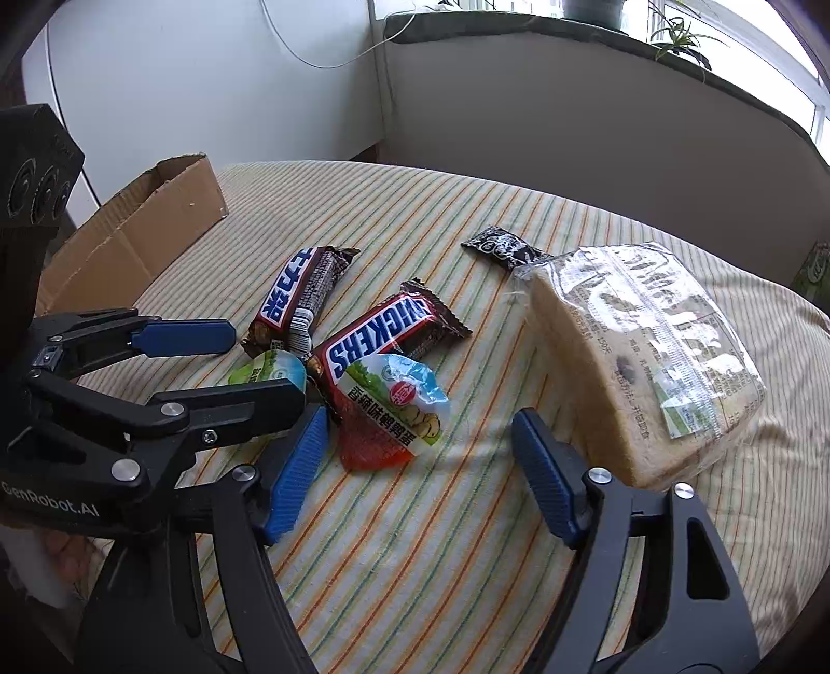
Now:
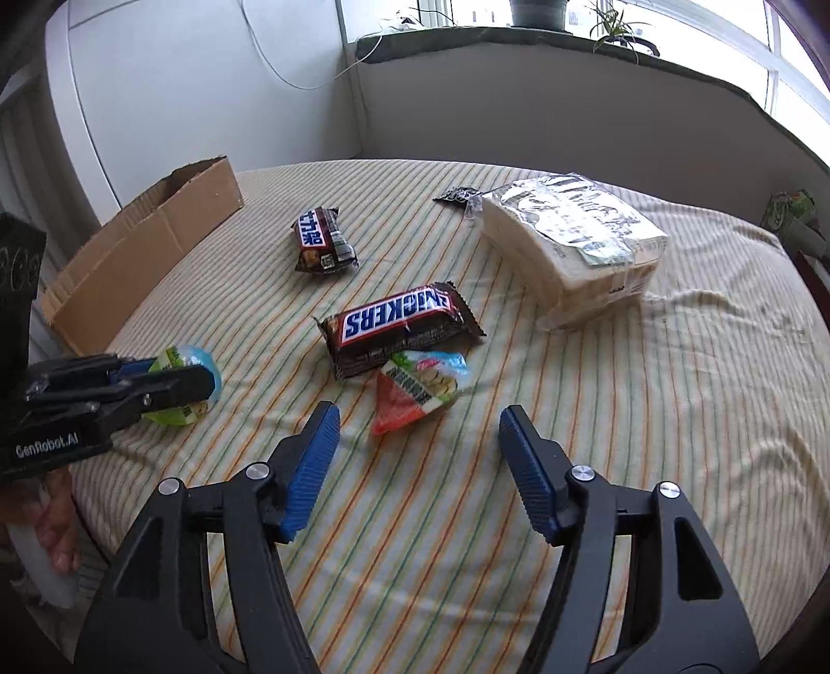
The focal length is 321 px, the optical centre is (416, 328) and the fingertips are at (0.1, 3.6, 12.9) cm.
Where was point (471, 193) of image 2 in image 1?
[514, 244]
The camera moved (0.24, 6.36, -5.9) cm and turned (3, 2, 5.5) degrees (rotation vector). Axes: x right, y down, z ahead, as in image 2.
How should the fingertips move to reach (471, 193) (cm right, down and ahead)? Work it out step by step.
Match in image 1: (514, 244)
Lens distortion: too large to triangulate
Depth by eye ≈ 24.6 cm
Right of the camera ≈ 4.5 cm
Down from the camera ≈ -11.2 cm
Offset = (right, down, depth) - fingertips = (4.5, -11.2, 24.6) - (0.1, 3.6, 12.9) = (4.4, -14.8, 11.7) cm
Between the fingers? no
